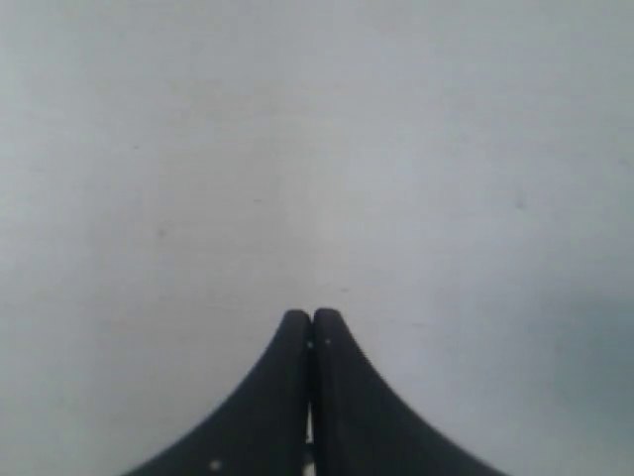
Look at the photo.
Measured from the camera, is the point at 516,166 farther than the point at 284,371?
Yes
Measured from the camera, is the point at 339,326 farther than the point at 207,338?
No
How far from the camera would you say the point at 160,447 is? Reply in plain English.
In camera coordinates, the point at 160,447 has a depth of 21.4 centimetres.
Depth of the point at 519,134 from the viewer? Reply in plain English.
In this image, the depth of the point at 519,134 is roughly 20.8 centimetres.
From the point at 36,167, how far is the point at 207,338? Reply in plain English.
As the crow flies, the point at 36,167 to the point at 207,338 is 10.6 centimetres.
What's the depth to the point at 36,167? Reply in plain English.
The camera sees the point at 36,167 at a depth of 21.5 centimetres.
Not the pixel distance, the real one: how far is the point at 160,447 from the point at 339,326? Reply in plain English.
The point at 160,447 and the point at 339,326 are 15.1 centimetres apart.
